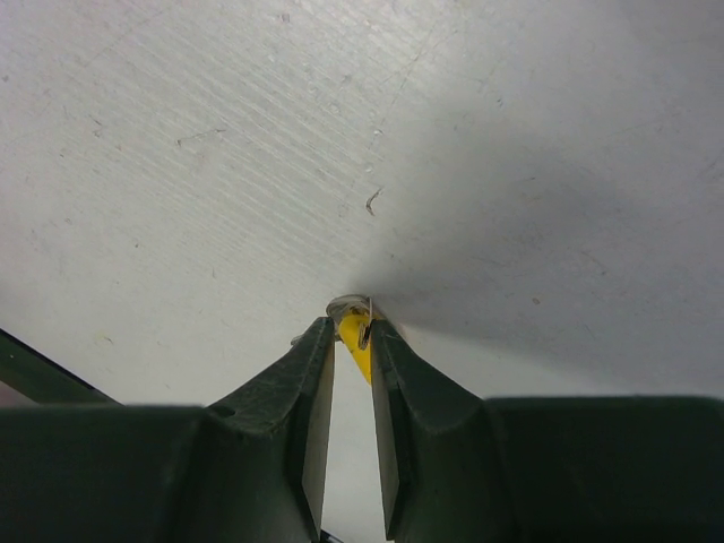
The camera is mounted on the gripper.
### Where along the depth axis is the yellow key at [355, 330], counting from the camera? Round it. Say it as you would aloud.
Six inches

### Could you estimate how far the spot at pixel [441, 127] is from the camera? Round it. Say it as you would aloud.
Four inches

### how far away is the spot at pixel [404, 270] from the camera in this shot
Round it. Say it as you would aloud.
Five inches

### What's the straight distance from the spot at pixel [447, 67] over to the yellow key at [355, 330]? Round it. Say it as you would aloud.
Four inches

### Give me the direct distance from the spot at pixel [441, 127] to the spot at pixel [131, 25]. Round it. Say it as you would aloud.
Three inches

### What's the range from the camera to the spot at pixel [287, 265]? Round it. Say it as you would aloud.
Six inches

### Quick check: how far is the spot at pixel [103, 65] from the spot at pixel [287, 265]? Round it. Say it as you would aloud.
Three inches

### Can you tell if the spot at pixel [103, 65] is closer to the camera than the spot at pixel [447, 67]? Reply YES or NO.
NO

